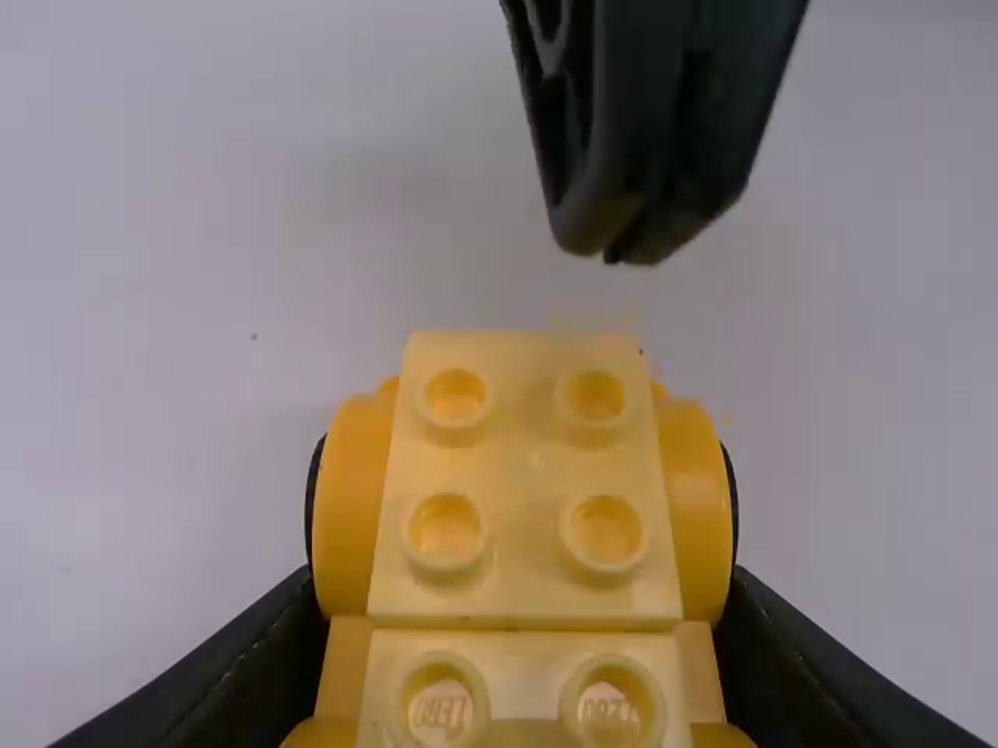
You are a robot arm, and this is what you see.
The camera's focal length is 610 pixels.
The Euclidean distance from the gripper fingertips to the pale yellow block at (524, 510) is 3.4 cm.
